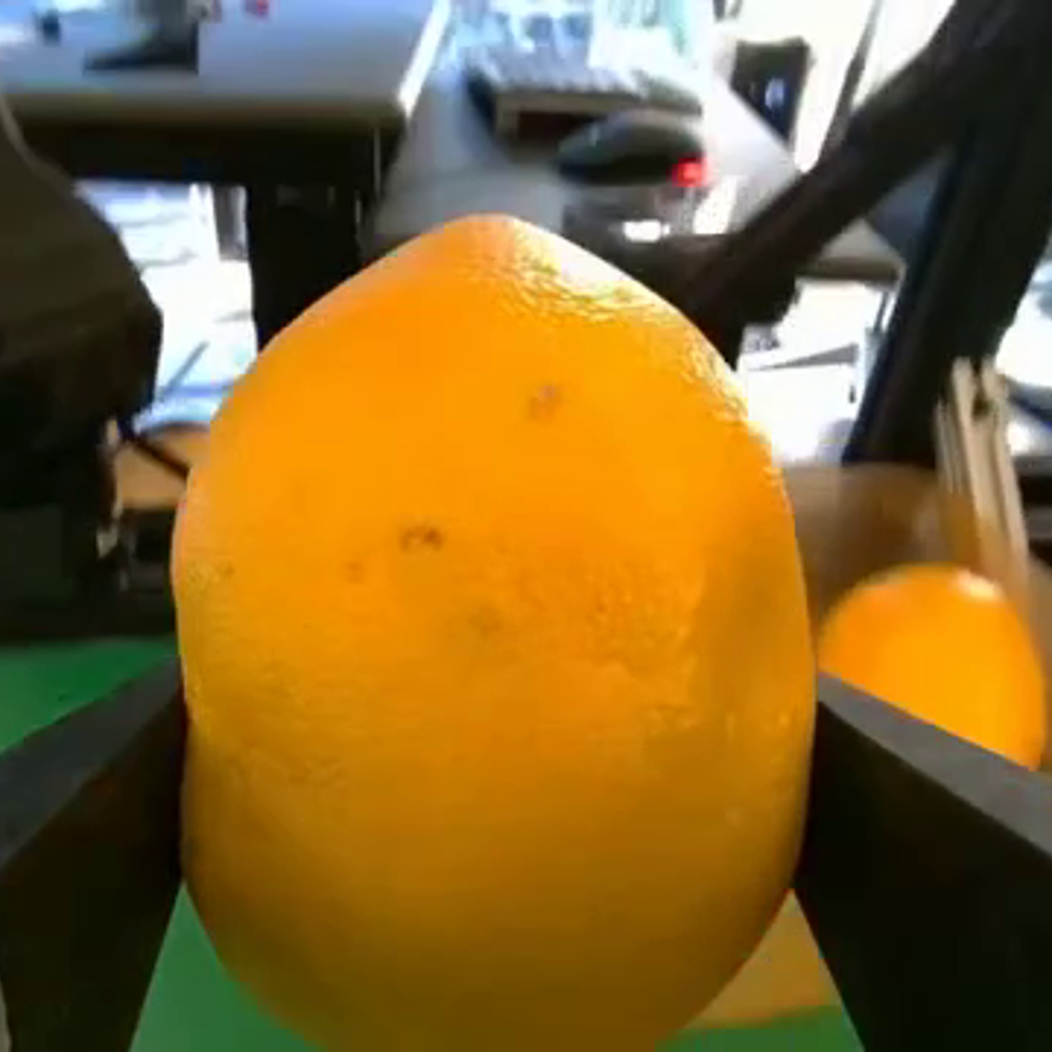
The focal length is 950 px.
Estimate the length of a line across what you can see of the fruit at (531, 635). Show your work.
Physical span: about 5.9 cm
Endpoints: (179, 635), (807, 635)
Span in the image = 807 - 179 = 628 px
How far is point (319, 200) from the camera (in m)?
0.608
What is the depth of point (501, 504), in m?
0.080
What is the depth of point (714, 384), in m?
0.089
